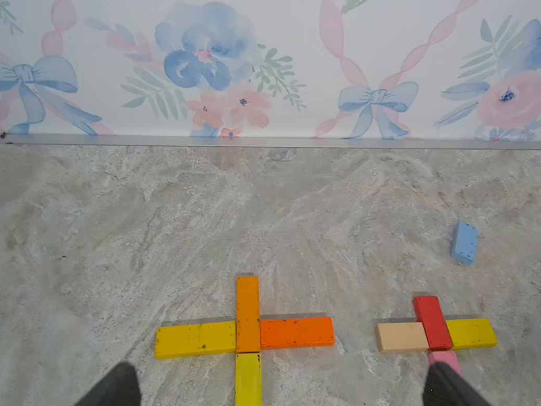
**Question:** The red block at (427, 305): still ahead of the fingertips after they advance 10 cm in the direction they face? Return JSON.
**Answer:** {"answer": true}

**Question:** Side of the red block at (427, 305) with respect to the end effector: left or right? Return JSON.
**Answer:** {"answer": "right"}

